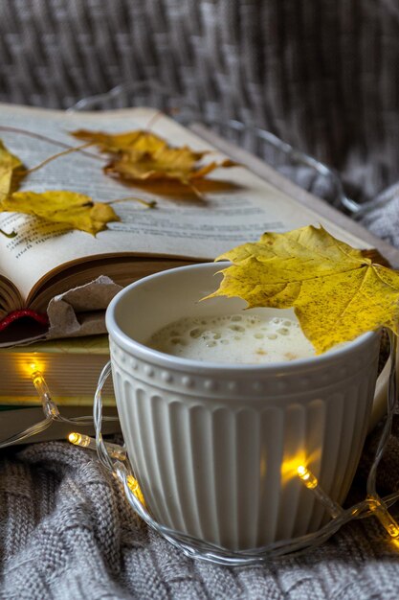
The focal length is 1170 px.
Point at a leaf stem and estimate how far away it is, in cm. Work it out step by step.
Pixel: (57, 156)
Endpoints: (24, 173), (92, 142)
Size in pixels = √((92 − 24)² + (173 − 142)²) = 75 px
Actual size ≈ 3.7 cm
Depth = focal length × actual size ÷ size in pixels = 1170 × 3.7 ÷ 75 = 57.7 cm
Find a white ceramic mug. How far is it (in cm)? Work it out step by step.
Pixel: (232, 419)
Endpoints: (106, 321), (342, 501)
Size in pixels = √((342 − 106)² + (501 − 321)²) = 297 px
Actual size ≈ 9.4 cm
Depth = focal length × actual size ÷ size in pixels = 1170 × 9.4 ÷ 297 = 37.0 cm
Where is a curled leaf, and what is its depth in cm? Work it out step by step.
Pixel: (149, 156)
Endpoints: (73, 133), (233, 166)
Size in pixels = √((233 − 73)² + (166 − 133)²) = 163 px
Actual size ≈ 8.4 cm
Depth = focal length × actual size ÷ size in pixels = 1170 × 8.4 ÷ 163 = 60.3 cm
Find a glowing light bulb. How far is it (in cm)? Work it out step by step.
Pixel: (93, 445)
Endpoints: (68, 435), (125, 454)
Size in pixels = √((125 − 68)² + (454 − 435)²) = 60 px
Actual size ≈ 2.2 cm
Depth = focal length × actual size ÷ size in pixels = 1170 × 2.2 ÷ 60 = 42.9 cm
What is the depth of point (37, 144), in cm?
61.8
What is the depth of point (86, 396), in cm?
45.7
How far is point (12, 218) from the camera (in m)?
0.503
